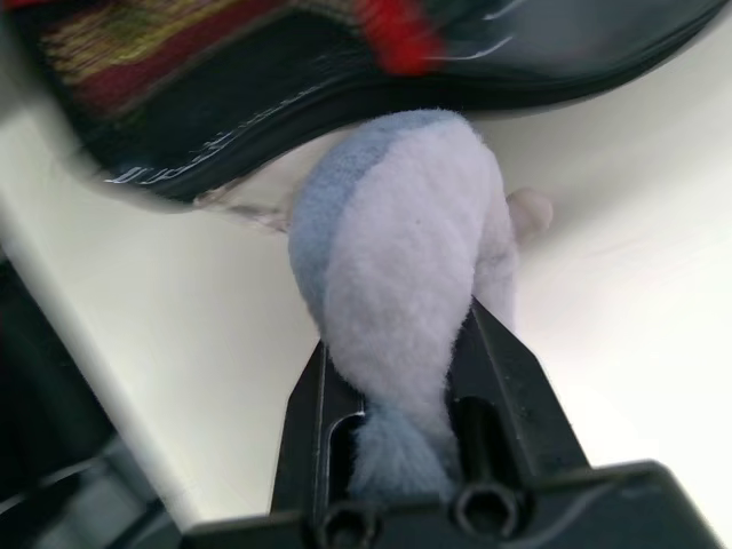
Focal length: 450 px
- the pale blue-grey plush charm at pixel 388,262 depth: 0.063 metres
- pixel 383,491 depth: 0.058 metres
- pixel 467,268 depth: 0.071 metres
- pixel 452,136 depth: 0.077 metres
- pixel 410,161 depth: 0.070 metres
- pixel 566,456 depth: 0.056 metres
